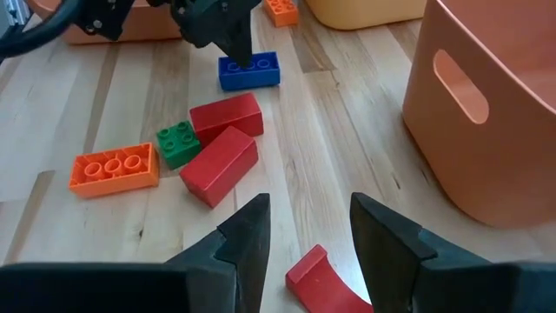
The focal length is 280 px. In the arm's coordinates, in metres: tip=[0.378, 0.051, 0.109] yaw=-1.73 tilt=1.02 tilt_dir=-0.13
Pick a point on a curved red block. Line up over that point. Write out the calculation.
Curved red block: pixel (315, 283)
Spot straight below the gripper: (303, 270)
Error right in the picture ≈ 0.008 m
Error up in the picture ≈ -0.004 m
Picture right, in the arm's axes = (cos(yaw), sin(yaw)) = (cos(-1.73), sin(-1.73)) = (-0.159, -0.987)
Picture up, in the arm's axes = (-sin(yaw), cos(yaw)) = (0.987, -0.159)
Move = error right × picture right + error up × picture up = 0.008 × (-0.159, -0.987) + (-0.004) × (0.987, -0.159) = (-0.005, -0.007) m
New position = tip + move = (0.378, 0.051) + (-0.005, -0.007) = (0.373, 0.044) m
Length of the move = √((-0.005)² + (-0.007)²) = 0.009 m
Lined up before moving (within 0.02 m)? 0.009 < 0.02, so yes
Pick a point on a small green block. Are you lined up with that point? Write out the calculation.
Small green block: pixel (178, 142)
Spot straight below the gripper: (303, 270)
Error right in the picture ≈ -0.105 m
Error up in the picture ≈ 0.113 m
Picture right, in the arm's axes = (cos(yaw), sin(yaw)) = (cos(-1.73), sin(-1.73)) = (-0.159, -0.987)
Picture up, in the arm's axes = (-sin(yaw), cos(yaw)) = (0.987, -0.159)
Move = error right × picture right + error up × picture up = -0.105 × (-0.159, -0.987) + 0.113 × (0.987, -0.159) = (0.128, 0.086) m
New position = tip + move = (0.378, 0.051) + (0.128, 0.086) = (0.506, 0.137) m
Length of the move = √(0.128² + 0.086²) = 0.154 m
Lined up (within 0.02 m)? 0.154 ≥ 0.02, so no
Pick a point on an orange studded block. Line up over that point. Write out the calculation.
Orange studded block: pixel (120, 169)
Spot straight below the gripper: (303, 270)
Error right in the picture ≈ -0.147 m
Error up in the picture ≈ 0.082 m
Picture right, in the arm's axes = (cos(yaw), sin(yaw)) = (cos(-1.73), sin(-1.73)) = (-0.159, -0.987)
Picture up, in the arm's axes = (-sin(yaw), cos(yaw)) = (0.987, -0.159)
Move = error right × picture right + error up × picture up = -0.147 × (-0.159, -0.987) + 0.082 × (0.987, -0.159) = (0.104, 0.132) m
New position = tip + move = (0.378, 0.051) + (0.104, 0.132) = (0.482, 0.183) m
Length of the move = √(0.104² + 0.132²) = 0.168 m
Lined up before moving (within 0.02 m)? 0.168 ≥ 0.02, so no
